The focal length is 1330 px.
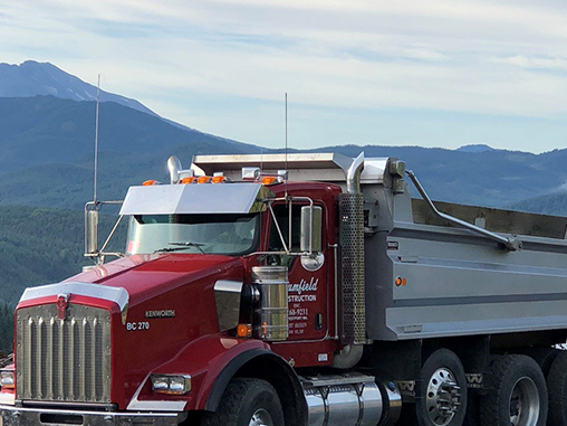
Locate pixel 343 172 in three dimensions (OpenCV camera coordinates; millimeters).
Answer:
(606, -406, 13479)

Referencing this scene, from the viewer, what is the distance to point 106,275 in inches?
456

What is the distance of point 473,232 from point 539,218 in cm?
193

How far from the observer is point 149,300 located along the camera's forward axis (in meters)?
11.3

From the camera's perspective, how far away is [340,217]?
13.1 meters

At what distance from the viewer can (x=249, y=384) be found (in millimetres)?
11434

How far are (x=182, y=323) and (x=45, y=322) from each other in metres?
1.14

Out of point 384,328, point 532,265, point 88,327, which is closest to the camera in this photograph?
point 88,327

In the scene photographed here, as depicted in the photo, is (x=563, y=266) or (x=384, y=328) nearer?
(x=384, y=328)

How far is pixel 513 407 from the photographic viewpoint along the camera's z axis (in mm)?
15220

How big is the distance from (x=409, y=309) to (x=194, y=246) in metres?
2.60

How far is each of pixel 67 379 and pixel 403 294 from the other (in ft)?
12.6

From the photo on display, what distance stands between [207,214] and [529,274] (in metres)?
4.99

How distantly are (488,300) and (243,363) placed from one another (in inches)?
172

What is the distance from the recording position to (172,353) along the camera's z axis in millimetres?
11410

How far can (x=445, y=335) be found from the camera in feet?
46.2

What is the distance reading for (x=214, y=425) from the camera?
11116 millimetres

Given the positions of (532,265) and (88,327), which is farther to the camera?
(532,265)

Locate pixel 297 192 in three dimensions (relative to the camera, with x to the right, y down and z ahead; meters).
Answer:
(0.13, -0.19, 12.73)

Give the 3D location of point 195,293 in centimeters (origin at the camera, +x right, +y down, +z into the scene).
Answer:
(-76, 69, 1165)

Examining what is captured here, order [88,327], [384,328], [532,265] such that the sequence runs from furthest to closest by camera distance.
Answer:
[532,265] > [384,328] > [88,327]

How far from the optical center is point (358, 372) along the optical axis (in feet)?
44.7

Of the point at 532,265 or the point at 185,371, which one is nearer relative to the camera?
the point at 185,371
